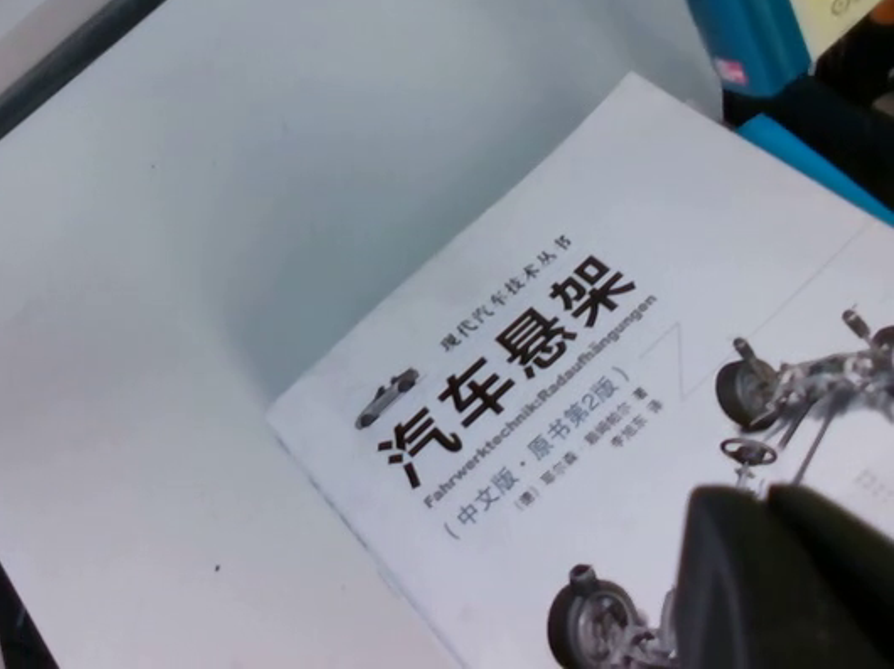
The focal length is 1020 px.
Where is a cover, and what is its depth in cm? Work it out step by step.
Position in the image: (645, 331)
Opposite edges: (422, 613), (860, 213)
Size in the image = √((860 − 422)² + (613 − 213)²) = 593 px
True size ≈ 19.2 cm
Depth = focal length × true size / size in the image = 1020 × 19.2 / 593 = 33.0 cm
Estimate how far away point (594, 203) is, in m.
0.375
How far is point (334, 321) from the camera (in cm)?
48.7
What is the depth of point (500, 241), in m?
0.380
